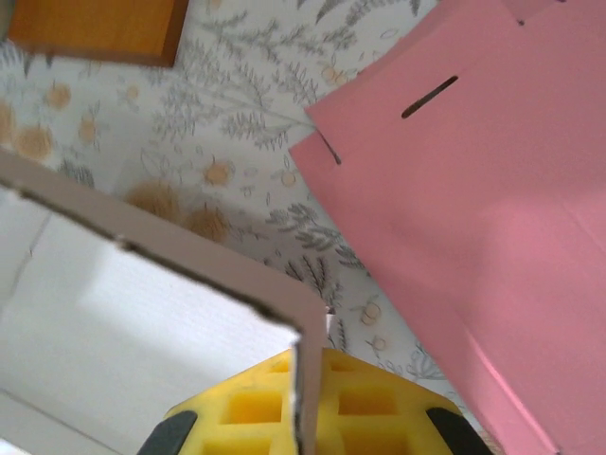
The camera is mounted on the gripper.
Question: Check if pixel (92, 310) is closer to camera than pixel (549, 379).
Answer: No

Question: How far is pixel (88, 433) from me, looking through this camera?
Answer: Approx. 22.5 cm

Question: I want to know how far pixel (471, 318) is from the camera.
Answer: Approx. 20.5 cm

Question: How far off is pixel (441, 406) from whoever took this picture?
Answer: Approx. 6.4 cm

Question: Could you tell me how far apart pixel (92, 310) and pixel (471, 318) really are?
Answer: Approx. 23.3 cm

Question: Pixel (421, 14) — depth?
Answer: Approx. 25.1 cm

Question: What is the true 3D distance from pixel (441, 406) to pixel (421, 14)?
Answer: Approx. 26.3 cm

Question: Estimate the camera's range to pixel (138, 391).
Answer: Approx. 22.6 cm

